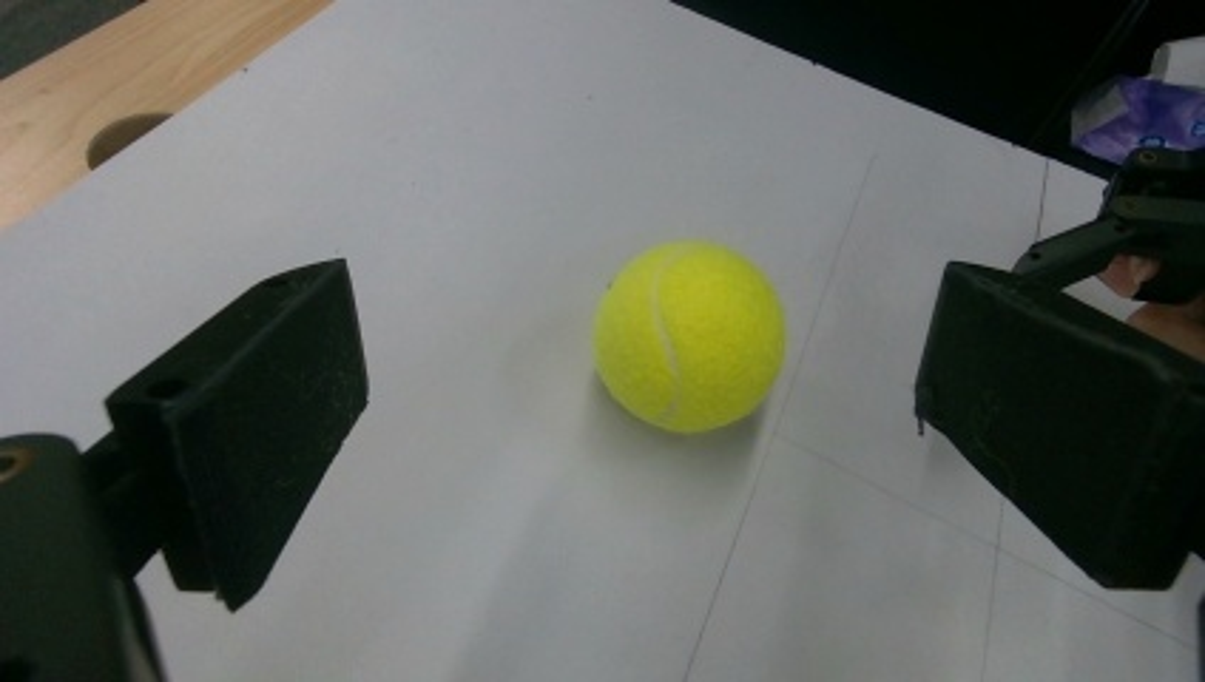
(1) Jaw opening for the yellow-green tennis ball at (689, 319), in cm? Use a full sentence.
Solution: The span of the yellow-green tennis ball at (689, 319) from edge to edge is 6.1cm.
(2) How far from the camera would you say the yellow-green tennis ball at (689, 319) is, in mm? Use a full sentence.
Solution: From the lens, the yellow-green tennis ball at (689, 319) is about 189mm away.
